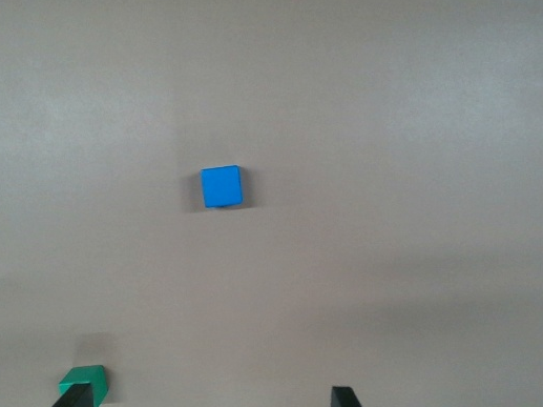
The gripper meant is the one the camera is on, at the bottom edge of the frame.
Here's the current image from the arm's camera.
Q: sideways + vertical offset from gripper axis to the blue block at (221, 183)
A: left by 14 mm, then up by 101 mm
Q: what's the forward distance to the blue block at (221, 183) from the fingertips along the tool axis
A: 373 mm
